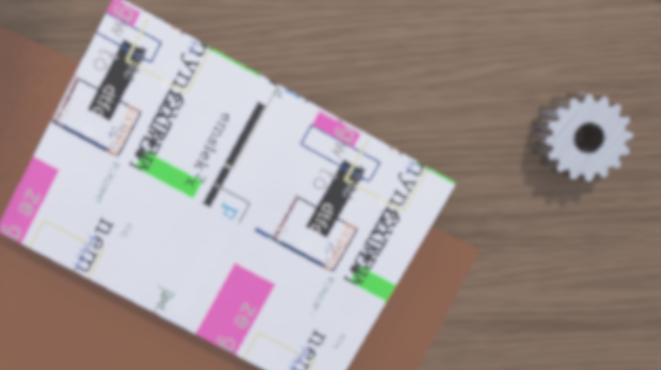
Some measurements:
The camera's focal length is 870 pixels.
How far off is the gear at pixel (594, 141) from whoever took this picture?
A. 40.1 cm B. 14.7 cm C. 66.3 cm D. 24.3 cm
A
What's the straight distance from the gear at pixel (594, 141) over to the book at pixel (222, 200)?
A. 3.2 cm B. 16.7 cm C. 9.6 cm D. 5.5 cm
B
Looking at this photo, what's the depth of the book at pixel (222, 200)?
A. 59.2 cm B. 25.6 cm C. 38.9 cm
C
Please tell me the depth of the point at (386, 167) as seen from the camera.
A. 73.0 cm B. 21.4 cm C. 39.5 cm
C
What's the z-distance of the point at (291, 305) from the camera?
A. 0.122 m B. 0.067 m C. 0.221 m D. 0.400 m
D
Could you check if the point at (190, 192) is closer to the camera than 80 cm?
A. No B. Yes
B
